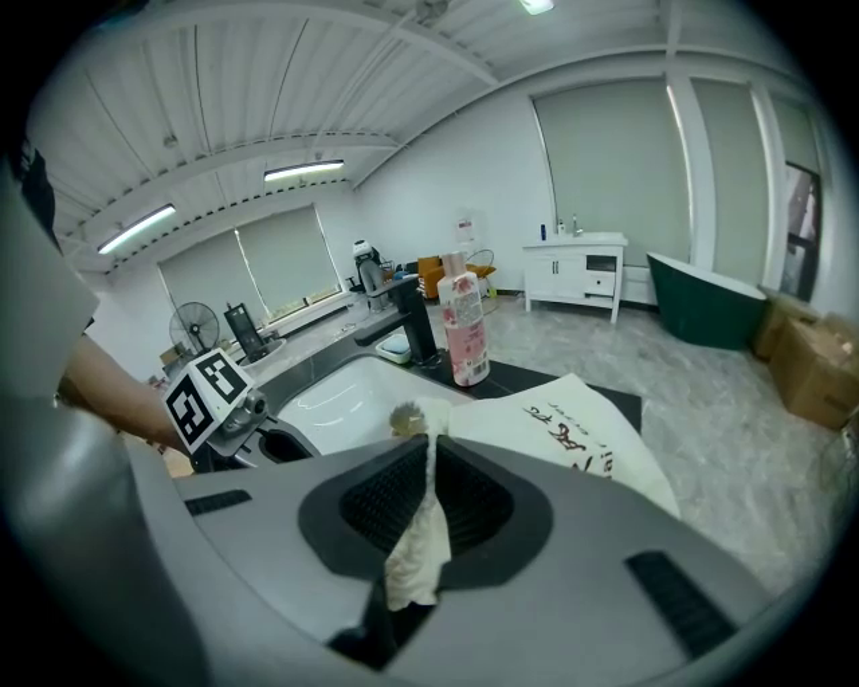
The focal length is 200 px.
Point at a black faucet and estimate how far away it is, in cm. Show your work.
Pixel: (410, 315)
Edges: (355, 337), (427, 317)
Span in pixels = √((427 - 355)² + (337 - 317)²) = 75 px
True span ≈ 14.4 cm
Distance = focal length × true span / span in pixels = 200 × 14.4 / 75 = 38.4 cm
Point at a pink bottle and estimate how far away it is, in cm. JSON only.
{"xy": [458, 290], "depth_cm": 26.8}
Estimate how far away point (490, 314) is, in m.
2.370
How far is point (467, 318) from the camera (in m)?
0.289
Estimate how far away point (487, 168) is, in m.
2.085
